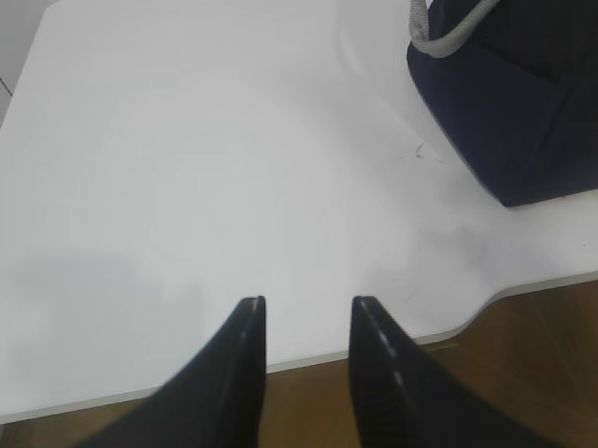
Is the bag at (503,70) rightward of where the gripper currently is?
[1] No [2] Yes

2

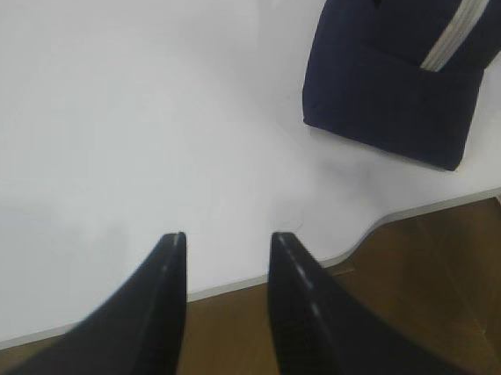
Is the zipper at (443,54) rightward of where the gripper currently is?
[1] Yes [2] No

1

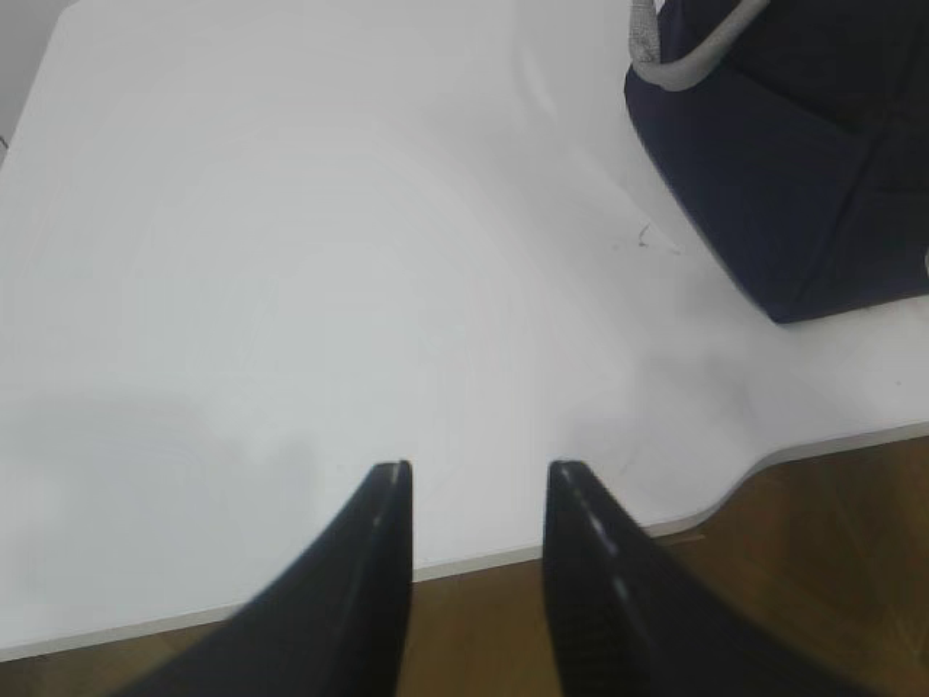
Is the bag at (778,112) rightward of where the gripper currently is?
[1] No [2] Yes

2

